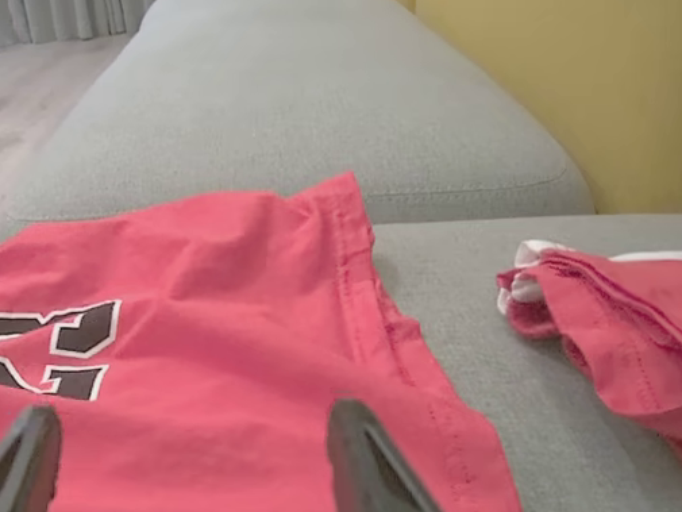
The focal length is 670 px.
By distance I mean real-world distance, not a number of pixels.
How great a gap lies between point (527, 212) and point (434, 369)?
0.355 m

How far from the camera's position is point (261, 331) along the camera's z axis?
26.1cm

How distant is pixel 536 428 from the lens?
258 millimetres

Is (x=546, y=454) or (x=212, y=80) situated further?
(x=212, y=80)

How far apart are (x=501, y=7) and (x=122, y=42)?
272.3 cm

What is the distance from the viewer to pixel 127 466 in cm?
21.2

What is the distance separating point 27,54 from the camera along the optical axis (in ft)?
10.493

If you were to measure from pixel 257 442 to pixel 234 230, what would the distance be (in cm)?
12.3

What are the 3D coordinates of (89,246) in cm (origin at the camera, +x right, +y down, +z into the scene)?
(-12.5, -0.7, 32.2)

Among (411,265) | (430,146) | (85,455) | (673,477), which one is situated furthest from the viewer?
(430,146)

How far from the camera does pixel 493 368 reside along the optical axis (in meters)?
0.290

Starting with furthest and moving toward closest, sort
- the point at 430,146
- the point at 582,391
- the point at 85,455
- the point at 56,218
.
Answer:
the point at 430,146 > the point at 56,218 > the point at 582,391 > the point at 85,455

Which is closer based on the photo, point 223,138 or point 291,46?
point 223,138

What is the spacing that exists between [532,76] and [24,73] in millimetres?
2560

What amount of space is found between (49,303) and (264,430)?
143 mm

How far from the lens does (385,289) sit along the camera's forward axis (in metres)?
0.337

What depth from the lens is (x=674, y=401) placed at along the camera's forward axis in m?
0.230

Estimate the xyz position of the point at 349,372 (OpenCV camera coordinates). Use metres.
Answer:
(0.003, 0.042, 0.245)

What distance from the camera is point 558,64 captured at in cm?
79.8

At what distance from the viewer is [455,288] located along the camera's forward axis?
0.356 m

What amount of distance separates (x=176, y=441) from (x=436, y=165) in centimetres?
43.8

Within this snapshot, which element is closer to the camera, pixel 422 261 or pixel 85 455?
pixel 85 455

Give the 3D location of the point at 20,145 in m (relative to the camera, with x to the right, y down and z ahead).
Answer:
(-0.935, -0.341, 1.888)
